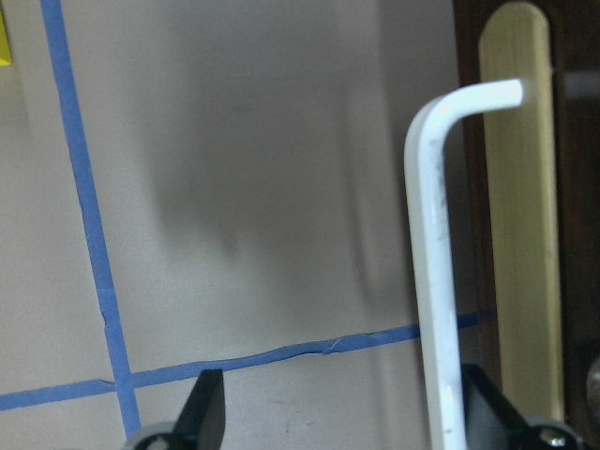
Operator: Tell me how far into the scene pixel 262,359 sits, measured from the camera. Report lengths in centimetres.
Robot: I'd estimate 29.8 cm.
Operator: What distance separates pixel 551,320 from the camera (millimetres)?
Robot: Pixel 551,320 sits about 168 mm away.
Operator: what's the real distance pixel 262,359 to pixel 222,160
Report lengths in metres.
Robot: My estimate is 0.136 m.
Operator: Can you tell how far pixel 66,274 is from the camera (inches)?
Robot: 10.5 in from the camera.
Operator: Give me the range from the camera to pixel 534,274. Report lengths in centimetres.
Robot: Roughly 17.2 cm.
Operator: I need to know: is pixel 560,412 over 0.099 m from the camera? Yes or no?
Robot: yes
